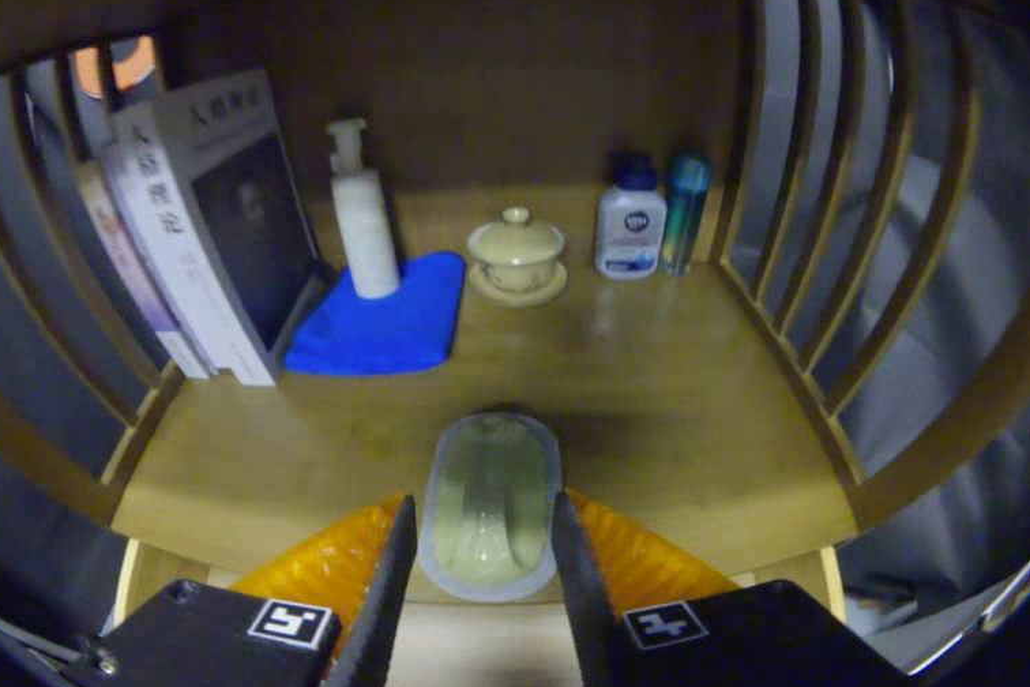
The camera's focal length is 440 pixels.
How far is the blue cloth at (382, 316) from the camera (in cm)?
37.0
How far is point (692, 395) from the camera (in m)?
0.291
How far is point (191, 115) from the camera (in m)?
0.193
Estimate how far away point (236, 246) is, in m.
0.272
